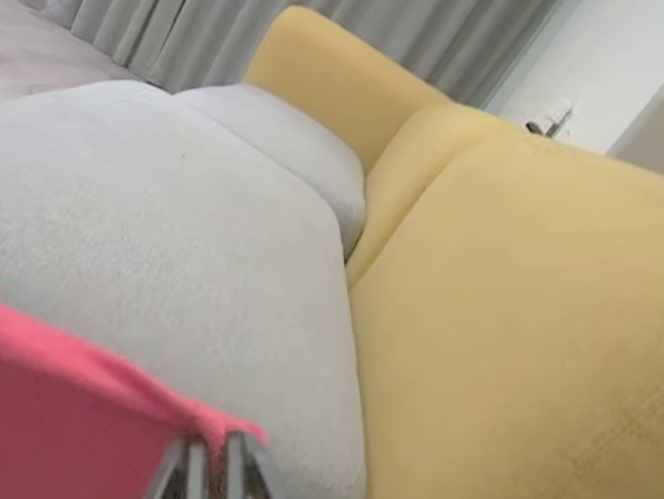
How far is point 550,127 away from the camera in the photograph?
2.239 metres

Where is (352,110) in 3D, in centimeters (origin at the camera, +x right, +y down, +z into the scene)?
(6.1, -49.1, 271.3)

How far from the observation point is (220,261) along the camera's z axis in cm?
72.3

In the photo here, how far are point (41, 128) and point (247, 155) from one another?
54.9 centimetres

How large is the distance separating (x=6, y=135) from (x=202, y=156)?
0.399 metres

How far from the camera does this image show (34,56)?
2.682 metres

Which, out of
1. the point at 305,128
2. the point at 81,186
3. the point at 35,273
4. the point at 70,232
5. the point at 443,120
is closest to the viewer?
the point at 35,273

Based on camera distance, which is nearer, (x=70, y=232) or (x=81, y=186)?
(x=70, y=232)

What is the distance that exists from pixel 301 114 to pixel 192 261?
192.0 centimetres

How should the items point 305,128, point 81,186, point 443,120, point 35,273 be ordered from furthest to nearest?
1. point 305,128
2. point 443,120
3. point 81,186
4. point 35,273

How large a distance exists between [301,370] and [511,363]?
0.605 feet

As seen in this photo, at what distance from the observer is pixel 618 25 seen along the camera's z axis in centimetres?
230.0

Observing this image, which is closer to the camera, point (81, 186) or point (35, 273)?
point (35, 273)

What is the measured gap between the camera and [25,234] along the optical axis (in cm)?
53.5

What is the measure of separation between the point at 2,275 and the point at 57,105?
0.477 metres

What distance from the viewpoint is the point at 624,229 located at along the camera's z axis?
61.4cm

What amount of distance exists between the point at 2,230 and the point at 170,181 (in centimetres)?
33.9

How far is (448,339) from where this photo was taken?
74.7cm

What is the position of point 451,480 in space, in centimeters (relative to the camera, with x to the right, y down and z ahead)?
(9.4, 17.7, 53.0)

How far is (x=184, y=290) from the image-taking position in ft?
2.011

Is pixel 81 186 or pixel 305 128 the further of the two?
pixel 305 128

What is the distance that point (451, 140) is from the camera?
1630 millimetres

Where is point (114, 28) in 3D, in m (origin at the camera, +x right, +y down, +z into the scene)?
(-1.076, -1.081, 3.531)
